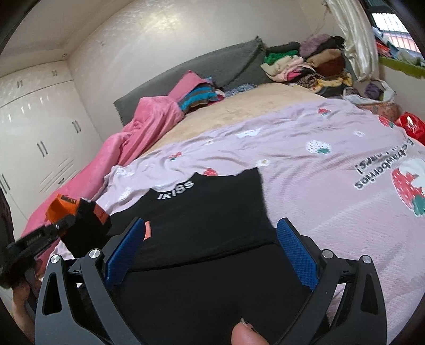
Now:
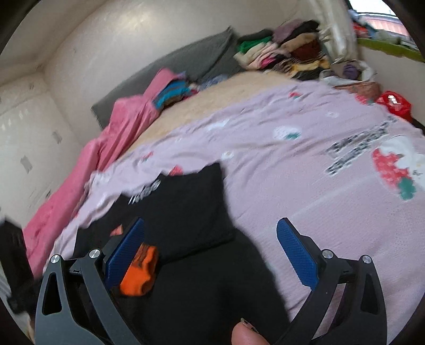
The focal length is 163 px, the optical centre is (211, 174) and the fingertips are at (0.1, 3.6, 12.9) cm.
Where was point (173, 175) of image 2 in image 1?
[208, 175]
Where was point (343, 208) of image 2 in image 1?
[367, 218]
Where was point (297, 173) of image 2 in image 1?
[329, 185]
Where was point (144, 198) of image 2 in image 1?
[178, 195]
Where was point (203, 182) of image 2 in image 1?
[241, 186]
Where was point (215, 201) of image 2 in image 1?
[251, 206]
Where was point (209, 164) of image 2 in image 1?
[248, 169]
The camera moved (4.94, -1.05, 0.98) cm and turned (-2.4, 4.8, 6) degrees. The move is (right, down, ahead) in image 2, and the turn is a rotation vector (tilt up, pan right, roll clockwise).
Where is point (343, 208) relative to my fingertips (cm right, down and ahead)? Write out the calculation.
In image 1: (367, 218)
Lens distortion: too large to triangulate
Depth ≈ 15.1 cm
Right of the camera ≈ 16.5 cm
Down from the camera ≈ 4.3 cm
From the fingertips = (right, down, depth) - fingertips = (16.5, 4.3, 15.1) - (0.1, 3.6, 12.9) = (16.4, 0.7, 2.2) cm
Between the fingers? no
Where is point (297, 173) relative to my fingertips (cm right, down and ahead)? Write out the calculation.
In image 1: (329, 185)
Lens distortion: too large to triangulate
Depth ≈ 23.3 cm
Right of the camera ≈ 13.7 cm
Down from the camera ≈ -0.1 cm
From the fingertips = (right, down, depth) - fingertips = (13.7, -0.1, 23.3) - (0.1, 3.6, 12.9) = (13.6, -3.7, 10.4) cm
Between the fingers? no
